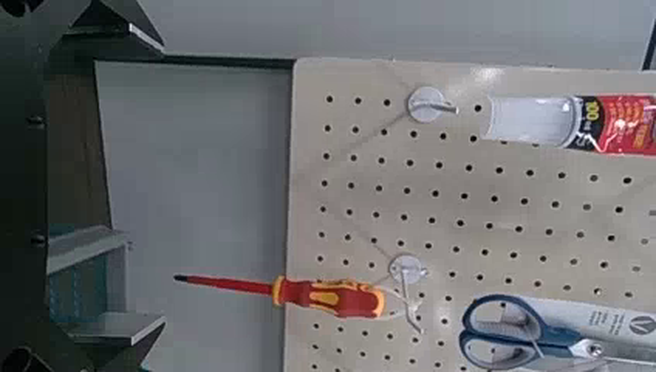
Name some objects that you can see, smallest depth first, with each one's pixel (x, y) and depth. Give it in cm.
1. red white glue tube: [618, 123], 21.5 cm
2. blue handled scissors: [526, 338], 26.8 cm
3. red yellow screwdriver: [342, 298], 29.1 cm
4. white hook: [426, 104], 31.3 cm
5. beige pegboard: [389, 158], 34.3 cm

